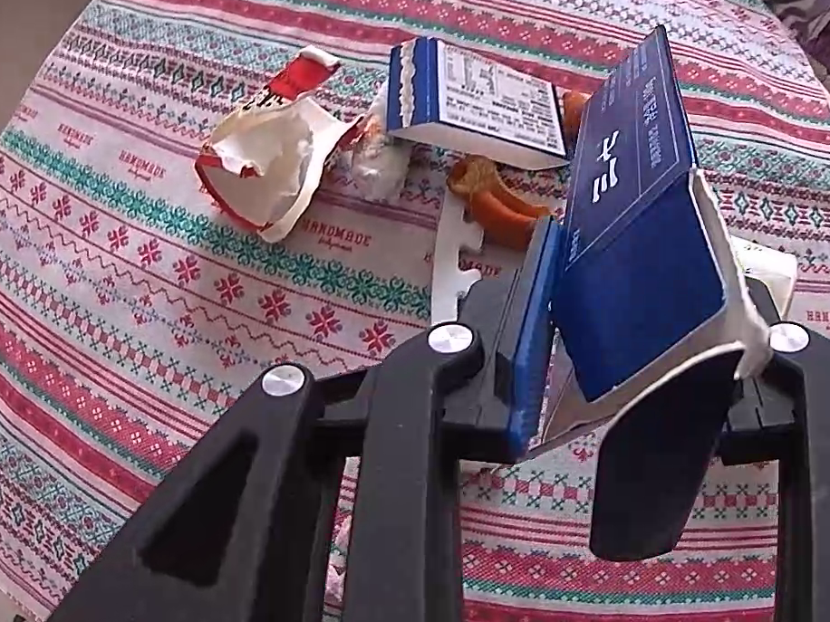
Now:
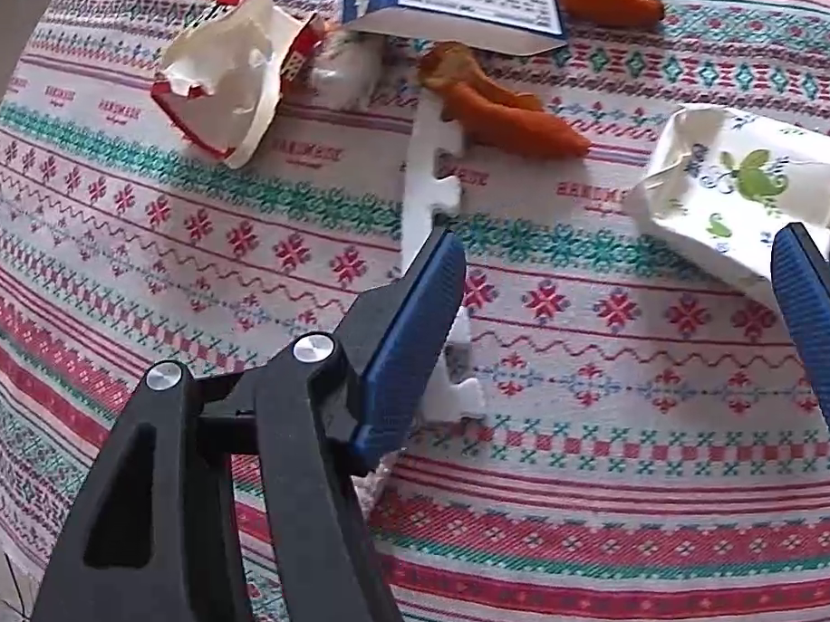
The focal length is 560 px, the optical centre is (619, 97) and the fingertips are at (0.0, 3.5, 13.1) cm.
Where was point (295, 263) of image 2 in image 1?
[327, 331]
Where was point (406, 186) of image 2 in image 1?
[433, 273]
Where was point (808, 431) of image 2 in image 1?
[761, 484]
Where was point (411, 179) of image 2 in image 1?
[438, 269]
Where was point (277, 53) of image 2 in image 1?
[320, 146]
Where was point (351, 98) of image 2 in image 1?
[384, 193]
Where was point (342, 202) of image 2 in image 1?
[371, 282]
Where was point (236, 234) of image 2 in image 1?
[268, 301]
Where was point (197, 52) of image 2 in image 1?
[245, 134]
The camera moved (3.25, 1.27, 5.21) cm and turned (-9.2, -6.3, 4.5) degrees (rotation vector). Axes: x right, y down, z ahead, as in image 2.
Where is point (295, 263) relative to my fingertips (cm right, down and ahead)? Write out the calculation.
Match in image 1: (327, 331)
Lens distortion: large, but it mostly cancels out here
With the camera's turn undone = (327, 331) rotated by (9.2, 6.3, -4.5) degrees = (428, 241)
Parallax in x = 428 - 295 = 133 px
Pixels from centre = 428 - 619 = -191 px
Depth = (focal length · move right - pixels from centre · move ahead) / parallax = (560 · 3.25 - (-191) · 5.21) / 133 = (1820 - (-995.11)) / 133 = 2815.11 / 133 = 21.2 cm
Right of the camera ≈ -14.4 cm
Down from the camera ≈ 7.4 cm
From the fingertips = (right, down, depth) - fingertips = (-14.4, 7.4, 21.2) - (0.0, 3.5, 13.1) = (-14.4, 3.9, 8.1) cm
Would closing now pinch that exact spot? no
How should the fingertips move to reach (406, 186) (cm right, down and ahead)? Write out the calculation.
Match in image 1: (433, 273)
Lens distortion: large, but it mostly cancels out here
With the camera's turn undone = (433, 273) rotated by (9.2, 6.3, -4.5) degrees = (515, 185)
Parallax in x = 515 - 406 = 109 px
Pixels from centre = 515 - 619 = -104 px
Depth = (focal length · move right - pixels from centre · move ahead) / parallax = (560 · 3.25 - (-104) · 5.21) / 109 = (1820 - (-541.84)) / 109 = 2361.84 / 109 = 21.7 cm
Right of the camera ≈ -8.8 cm
Down from the camera ≈ 3.6 cm
From the fingertips = (right, down, depth) - fingertips = (-8.8, 3.6, 21.7) - (0.0, 3.5, 13.1) = (-8.8, 0.1, 8.6) cm
Would closing now pinch that exact spot? no
